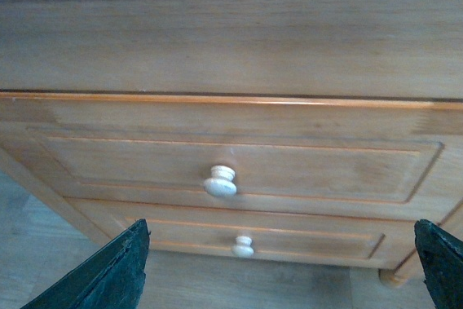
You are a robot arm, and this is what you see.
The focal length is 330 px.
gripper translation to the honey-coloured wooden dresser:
right: 4 centimeters, up: 2 centimeters, forward: 9 centimeters
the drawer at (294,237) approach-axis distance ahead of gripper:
18 centimeters
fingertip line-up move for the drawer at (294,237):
right: 4 centimeters, down: 18 centimeters
